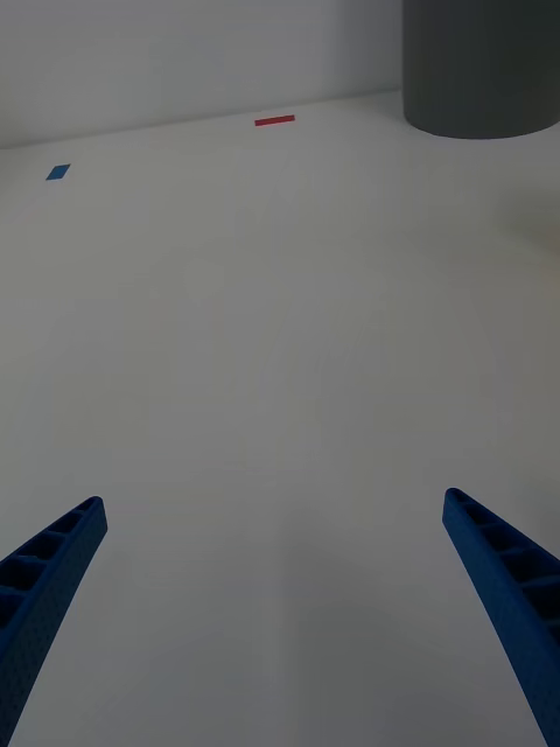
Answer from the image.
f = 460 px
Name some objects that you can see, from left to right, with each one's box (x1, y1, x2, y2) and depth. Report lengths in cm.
- blue tape piece: [47, 163, 71, 181], 49.2 cm
- red tape strip: [254, 116, 295, 126], 51.9 cm
- dark gray cylinder: [404, 0, 560, 139], 38.4 cm

